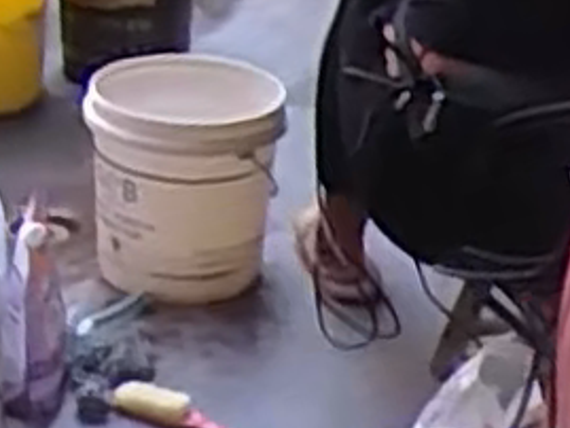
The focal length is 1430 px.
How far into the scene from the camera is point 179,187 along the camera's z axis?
6.275ft

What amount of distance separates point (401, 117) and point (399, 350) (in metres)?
0.362

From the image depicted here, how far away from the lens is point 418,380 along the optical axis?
5.875 feet

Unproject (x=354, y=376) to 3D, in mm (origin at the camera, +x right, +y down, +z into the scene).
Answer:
(89, 206, 1815)

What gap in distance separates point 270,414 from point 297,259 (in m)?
0.486

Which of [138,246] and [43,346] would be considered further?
[138,246]

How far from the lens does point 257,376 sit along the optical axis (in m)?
1.819

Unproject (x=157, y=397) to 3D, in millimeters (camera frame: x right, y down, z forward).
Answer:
(-152, 219, 1698)

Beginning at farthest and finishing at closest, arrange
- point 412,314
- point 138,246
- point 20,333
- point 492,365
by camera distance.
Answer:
point 138,246 → point 412,314 → point 20,333 → point 492,365

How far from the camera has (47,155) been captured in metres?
2.471

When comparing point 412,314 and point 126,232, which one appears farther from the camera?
point 126,232

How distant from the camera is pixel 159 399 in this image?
5.561 ft

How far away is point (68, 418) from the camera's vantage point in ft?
5.478

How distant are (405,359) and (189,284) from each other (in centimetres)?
36.8

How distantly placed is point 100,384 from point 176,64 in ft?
1.925

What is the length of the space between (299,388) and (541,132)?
0.504 metres

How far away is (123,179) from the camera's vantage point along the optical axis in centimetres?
195.7

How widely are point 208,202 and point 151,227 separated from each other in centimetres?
10.5

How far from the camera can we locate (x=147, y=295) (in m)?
1.996

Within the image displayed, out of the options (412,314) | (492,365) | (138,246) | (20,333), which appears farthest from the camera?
(138,246)

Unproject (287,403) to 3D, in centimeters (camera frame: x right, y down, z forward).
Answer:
(0.3, 24.2, 182.1)

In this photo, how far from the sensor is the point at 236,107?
6.787ft

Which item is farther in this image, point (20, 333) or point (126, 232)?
point (126, 232)
